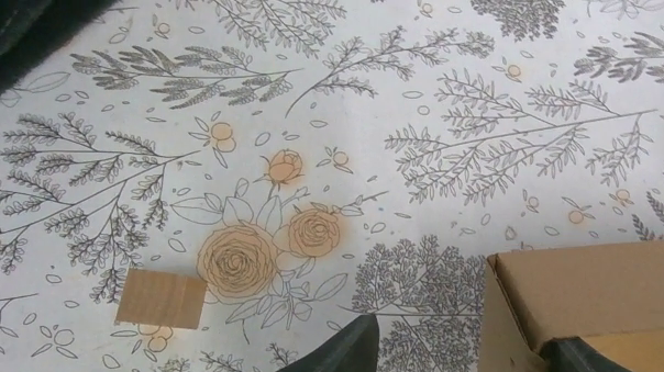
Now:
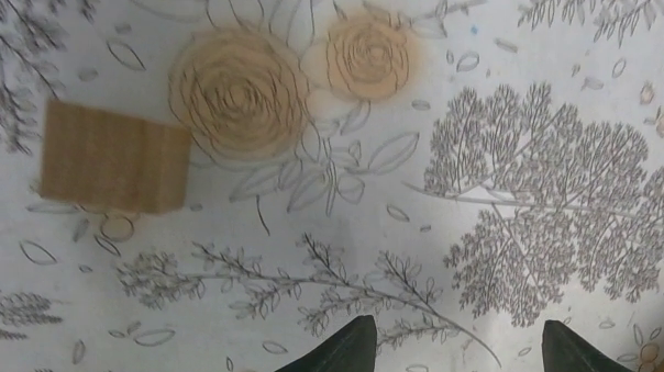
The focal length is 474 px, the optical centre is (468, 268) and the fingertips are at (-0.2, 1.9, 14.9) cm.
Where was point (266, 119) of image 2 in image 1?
[251, 272]
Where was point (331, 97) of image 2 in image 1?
[291, 256]
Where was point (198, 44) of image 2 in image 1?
[215, 235]
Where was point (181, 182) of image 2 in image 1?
[197, 312]
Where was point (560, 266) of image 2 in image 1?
[459, 358]
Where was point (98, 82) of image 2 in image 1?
[160, 261]
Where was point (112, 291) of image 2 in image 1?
out of view
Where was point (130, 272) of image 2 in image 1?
out of view
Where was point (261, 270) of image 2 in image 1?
[242, 368]
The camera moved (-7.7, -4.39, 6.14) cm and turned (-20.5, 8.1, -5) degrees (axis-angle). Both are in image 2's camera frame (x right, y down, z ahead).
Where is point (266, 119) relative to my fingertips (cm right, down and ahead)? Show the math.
In image 1: (251, 272)
Lens distortion: small
Corrected for the turn = (251, 272) rotated by (20.5, -8.1, 5) degrees = (151, 62)
Parallax in x = 151 - 266 = -115 px
Pixels from centre = 151 - 468 = -317 px
Depth = (focal length * move right - pixels from centre * move ahead) / parallax = (474 * (-7.7) - (-317) * 6.14) / (-115) = (-3649.8 - (-1946.38)) / (-115) = -1703.42 / (-115) = 14.8 cm
Right of the camera = (x - centre x) * depth / focal length = (266 - 468) * 14.8 / 474 = -6.3 cm
Down from the camera = (y - centre y) * depth / focal length = (119 - 268) * 14.8 / 474 = -4.7 cm
From the fingertips = (right, down, depth) - fingertips = (-6.3, -4.7, 14.8) - (-0.2, 1.9, 14.9) = (-6.1, -6.6, -0.1) cm
Between the fingers? no
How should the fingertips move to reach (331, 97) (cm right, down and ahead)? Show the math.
In image 1: (291, 256)
Lens distortion: small
Corrected for the turn = (291, 256) rotated by (20.5, -8.1, 5) degrees = (199, 47)
Parallax in x = 199 - 331 = -132 px
Pixels from centre = 199 - 468 = -269 px
Depth = (focal length * move right - pixels from centre * move ahead) / parallax = (474 * (-7.7) - (-269) * 6.14) / (-132) = (-3649.8 - (-1651.66)) / (-132) = -1998.14 / (-132) = 15.1 cm
Right of the camera = (x - centre x) * depth / focal length = (331 - 468) * 15.1 / 474 = -4.4 cm
Down from the camera = (y - centre y) * depth / focal length = (97 - 268) * 15.1 / 474 = -5.4 cm
From the fingertips = (right, down, depth) - fingertips = (-4.4, -5.4, 15.1) - (-0.2, 1.9, 14.9) = (-4.2, -7.3, 0.2) cm
Between the fingers? no
